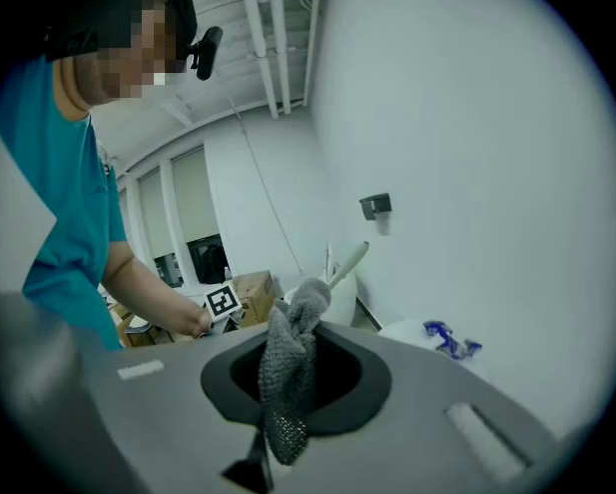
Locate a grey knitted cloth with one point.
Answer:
(287, 369)

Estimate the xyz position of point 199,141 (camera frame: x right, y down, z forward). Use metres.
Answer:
(-1.618, -1.569, 1.649)

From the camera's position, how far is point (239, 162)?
1723mm

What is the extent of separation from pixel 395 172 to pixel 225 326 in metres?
0.873

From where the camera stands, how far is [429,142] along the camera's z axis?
0.381 meters

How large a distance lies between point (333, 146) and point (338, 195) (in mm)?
510

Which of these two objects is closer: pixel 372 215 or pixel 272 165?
pixel 372 215

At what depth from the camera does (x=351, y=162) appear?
105.4cm

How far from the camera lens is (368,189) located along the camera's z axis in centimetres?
93.3

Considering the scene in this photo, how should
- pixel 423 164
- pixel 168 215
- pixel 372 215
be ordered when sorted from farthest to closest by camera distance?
pixel 168 215 → pixel 372 215 → pixel 423 164

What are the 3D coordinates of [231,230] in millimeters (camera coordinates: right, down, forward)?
(-1022, -218, 1853)

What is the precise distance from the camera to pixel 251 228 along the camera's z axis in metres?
1.873

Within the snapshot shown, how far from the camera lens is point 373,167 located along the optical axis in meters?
0.794

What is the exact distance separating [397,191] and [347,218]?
819mm

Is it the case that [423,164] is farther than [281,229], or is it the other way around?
[281,229]

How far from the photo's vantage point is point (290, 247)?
1944 mm

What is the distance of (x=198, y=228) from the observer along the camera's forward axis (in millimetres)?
1976

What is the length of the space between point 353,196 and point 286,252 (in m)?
1.130
